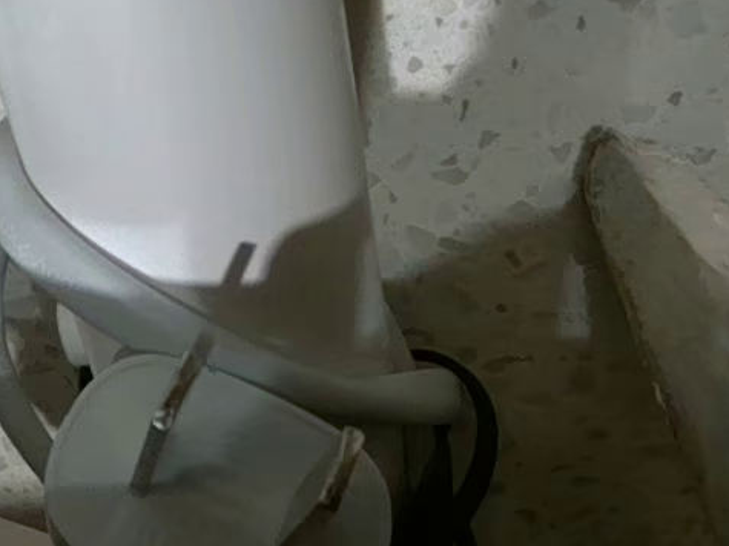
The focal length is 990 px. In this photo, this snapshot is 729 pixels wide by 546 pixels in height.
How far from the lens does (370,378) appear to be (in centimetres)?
11.8

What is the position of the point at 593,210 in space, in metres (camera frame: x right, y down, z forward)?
(0.028, -0.008, 0.136)

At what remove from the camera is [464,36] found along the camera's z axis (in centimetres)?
12.5

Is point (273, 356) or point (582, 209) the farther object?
point (582, 209)

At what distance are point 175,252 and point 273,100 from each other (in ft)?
0.062

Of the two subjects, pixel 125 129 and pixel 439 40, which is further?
pixel 439 40

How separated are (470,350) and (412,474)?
0.086ft

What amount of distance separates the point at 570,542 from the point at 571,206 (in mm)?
58

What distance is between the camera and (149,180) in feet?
0.321

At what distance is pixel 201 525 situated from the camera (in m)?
0.100

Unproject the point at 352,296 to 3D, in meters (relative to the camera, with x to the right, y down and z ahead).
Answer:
(-0.002, 0.003, 0.115)

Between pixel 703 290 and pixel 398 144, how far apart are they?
42 millimetres

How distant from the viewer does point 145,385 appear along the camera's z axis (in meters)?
0.103

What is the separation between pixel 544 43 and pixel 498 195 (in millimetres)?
21

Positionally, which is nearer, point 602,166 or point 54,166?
point 54,166

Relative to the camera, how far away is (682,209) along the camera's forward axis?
0.377 feet

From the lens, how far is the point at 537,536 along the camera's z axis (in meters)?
0.166

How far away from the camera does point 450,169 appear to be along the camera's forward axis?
0.134 meters

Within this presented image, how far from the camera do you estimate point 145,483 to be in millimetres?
98

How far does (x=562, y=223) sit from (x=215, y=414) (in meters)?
0.058

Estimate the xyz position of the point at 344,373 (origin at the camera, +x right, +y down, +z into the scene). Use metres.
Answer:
(-0.003, 0.011, 0.115)
